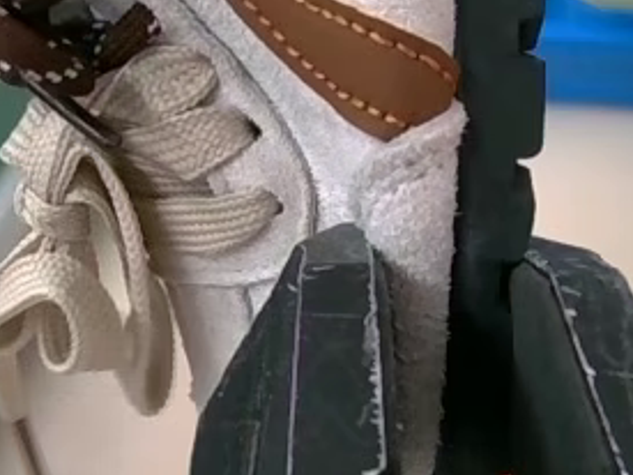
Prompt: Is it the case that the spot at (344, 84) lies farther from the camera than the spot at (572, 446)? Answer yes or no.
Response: yes

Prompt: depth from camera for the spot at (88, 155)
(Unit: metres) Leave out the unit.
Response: 0.118

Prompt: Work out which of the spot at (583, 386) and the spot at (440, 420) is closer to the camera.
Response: spot at (583, 386)

